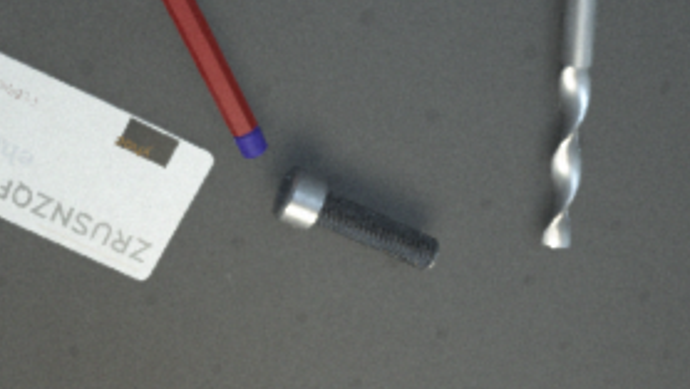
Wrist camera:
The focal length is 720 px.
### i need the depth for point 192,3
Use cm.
That's 20.2cm.

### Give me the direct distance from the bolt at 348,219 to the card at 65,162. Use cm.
The distance is about 9.3cm.

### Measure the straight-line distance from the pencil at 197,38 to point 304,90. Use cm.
Straight line: 3.8cm.

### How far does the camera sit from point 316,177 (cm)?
Approximately 22.6cm.

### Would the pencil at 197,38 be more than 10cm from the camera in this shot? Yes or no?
Yes

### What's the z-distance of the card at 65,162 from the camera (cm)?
I'd say 22.2cm.

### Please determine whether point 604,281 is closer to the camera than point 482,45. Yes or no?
No

